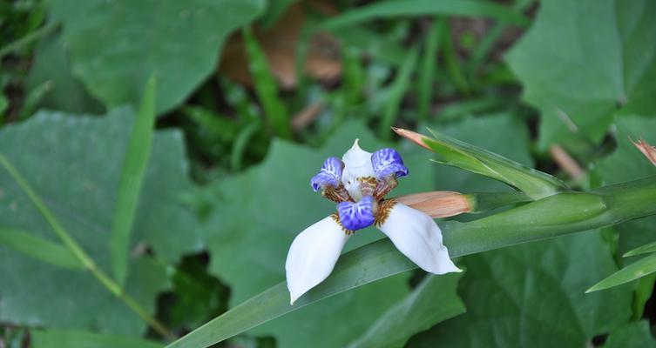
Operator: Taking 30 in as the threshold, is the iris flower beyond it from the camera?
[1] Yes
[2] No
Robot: 2
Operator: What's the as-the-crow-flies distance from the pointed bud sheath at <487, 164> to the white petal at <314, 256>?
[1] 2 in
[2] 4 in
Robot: 1
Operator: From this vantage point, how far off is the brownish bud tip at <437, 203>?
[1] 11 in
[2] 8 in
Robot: 1
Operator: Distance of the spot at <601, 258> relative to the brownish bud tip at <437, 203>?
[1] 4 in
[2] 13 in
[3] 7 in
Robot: 1
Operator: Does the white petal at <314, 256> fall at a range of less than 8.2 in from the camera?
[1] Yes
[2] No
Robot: 2
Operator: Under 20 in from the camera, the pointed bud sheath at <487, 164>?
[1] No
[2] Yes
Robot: 2
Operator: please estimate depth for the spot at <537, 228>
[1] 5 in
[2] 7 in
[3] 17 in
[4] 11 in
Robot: 4
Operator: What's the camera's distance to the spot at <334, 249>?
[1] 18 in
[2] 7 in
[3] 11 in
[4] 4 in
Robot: 3
